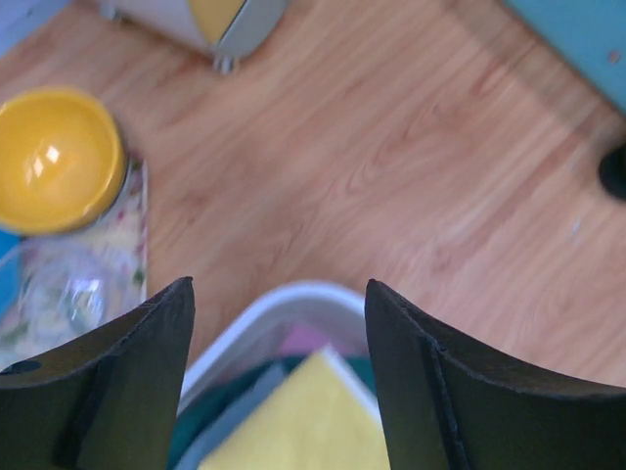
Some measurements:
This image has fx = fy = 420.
Q1. Is the white basin @ (290, 304) in excess of 0.19 m from the lens?
[a] No [b] Yes
A1. b

Q2. Checking: how far is the yellow bowl @ (44, 160) from my camera right now?
[a] 0.65 m [b] 2.66 m [c] 1.31 m [d] 0.32 m
A2. d

Q3. Depth-wise, pixel (117, 309) or pixel (334, 27): which comes first?
[a] pixel (334, 27) [b] pixel (117, 309)
A3. b

Q4. depth of pixel (567, 161)
[a] 0.77 m [b] 0.41 m
A4. b

